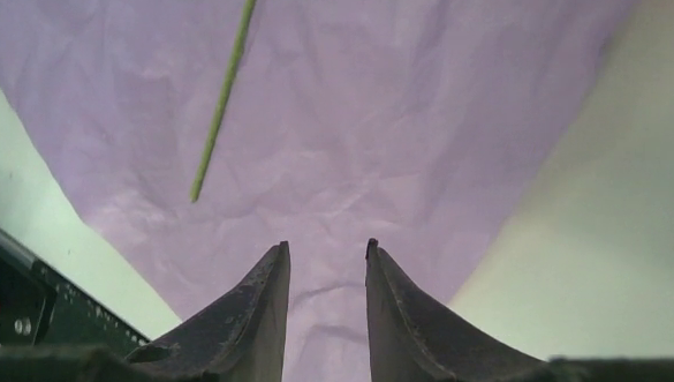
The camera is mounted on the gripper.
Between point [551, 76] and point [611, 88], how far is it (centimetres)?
2.7 centimeters
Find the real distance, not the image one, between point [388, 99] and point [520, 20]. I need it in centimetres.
7.9 centimeters
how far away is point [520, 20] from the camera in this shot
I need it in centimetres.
24.2 centimeters
